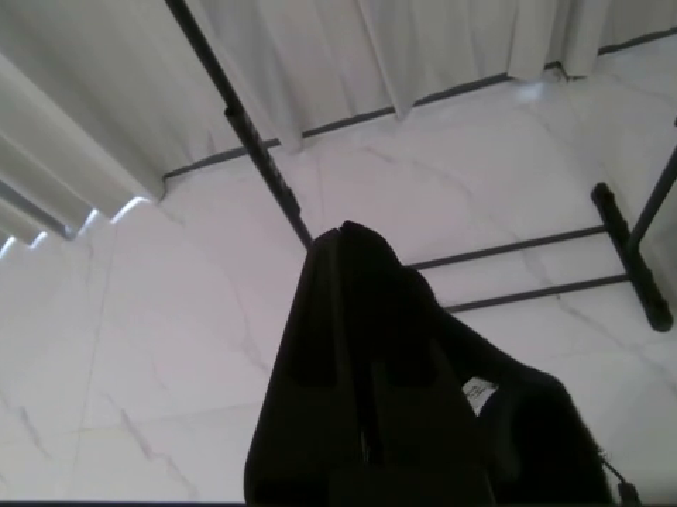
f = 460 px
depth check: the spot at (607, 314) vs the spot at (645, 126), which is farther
That's the spot at (645, 126).

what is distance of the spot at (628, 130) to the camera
I'd say 1.38 meters.

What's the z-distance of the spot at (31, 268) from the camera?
1.68 meters or so.

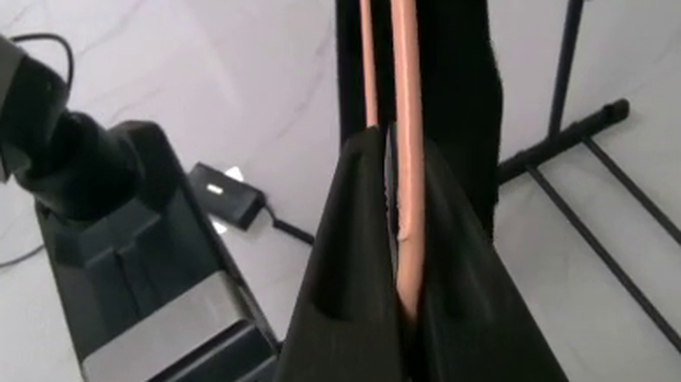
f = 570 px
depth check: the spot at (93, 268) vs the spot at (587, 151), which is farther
That's the spot at (587, 151).

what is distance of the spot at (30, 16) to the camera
I'd say 1.97 meters.

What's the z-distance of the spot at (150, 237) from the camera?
0.51 meters or so.

